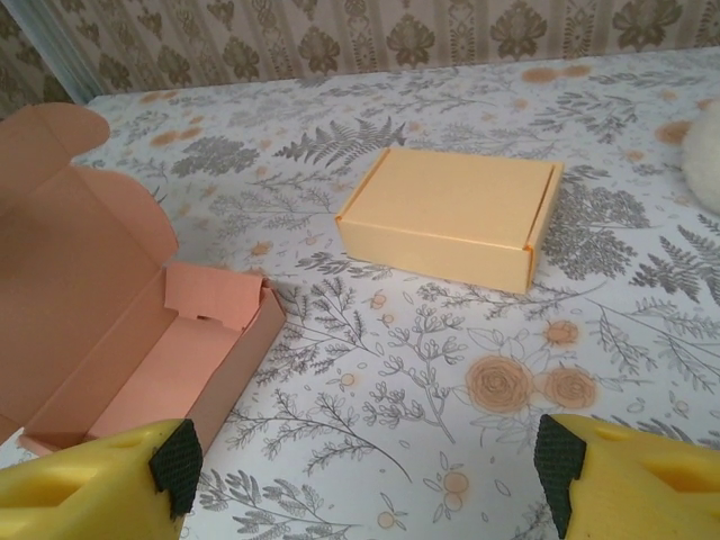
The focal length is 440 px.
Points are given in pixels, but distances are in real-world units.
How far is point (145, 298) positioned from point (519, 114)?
407 millimetres

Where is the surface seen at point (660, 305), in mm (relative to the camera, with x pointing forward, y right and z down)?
(283, 194, 23)

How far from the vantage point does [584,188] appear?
37.1cm

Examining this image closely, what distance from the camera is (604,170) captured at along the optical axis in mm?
381

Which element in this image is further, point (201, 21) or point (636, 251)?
point (201, 21)

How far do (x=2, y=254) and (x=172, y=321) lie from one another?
0.134 m

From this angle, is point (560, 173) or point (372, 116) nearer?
point (560, 173)

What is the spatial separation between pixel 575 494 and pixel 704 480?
20 millimetres

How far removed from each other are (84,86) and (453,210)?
0.829 metres

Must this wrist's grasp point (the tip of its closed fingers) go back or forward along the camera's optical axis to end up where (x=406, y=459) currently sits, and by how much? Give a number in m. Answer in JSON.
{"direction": "forward", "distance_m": 0.159}

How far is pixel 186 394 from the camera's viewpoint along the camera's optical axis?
12.35 inches

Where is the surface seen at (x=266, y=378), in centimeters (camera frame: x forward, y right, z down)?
(31.1, -6.9, 7.7)

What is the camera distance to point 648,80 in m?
0.460

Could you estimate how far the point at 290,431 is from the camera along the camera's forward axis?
27.9 cm

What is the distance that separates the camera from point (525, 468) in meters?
0.236

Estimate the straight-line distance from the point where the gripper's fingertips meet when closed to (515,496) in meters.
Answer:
0.176

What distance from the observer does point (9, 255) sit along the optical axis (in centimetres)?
25.7

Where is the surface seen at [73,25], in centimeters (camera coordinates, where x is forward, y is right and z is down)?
(75.6, -50.4, -42.5)

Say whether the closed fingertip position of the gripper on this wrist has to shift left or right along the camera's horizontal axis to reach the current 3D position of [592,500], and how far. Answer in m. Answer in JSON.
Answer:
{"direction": "right", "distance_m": 0.038}

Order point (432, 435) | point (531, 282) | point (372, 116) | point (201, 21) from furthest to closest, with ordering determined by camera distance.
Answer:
1. point (201, 21)
2. point (372, 116)
3. point (531, 282)
4. point (432, 435)

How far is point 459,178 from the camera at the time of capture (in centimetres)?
34.9

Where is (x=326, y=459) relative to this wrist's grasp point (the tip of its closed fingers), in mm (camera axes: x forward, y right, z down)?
(168, -23, 78)

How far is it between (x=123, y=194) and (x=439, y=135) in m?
0.315

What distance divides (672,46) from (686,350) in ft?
1.459

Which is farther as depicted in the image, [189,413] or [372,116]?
[372,116]

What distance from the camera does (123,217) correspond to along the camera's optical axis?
1.035 ft

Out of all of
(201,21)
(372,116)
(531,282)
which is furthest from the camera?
(201,21)
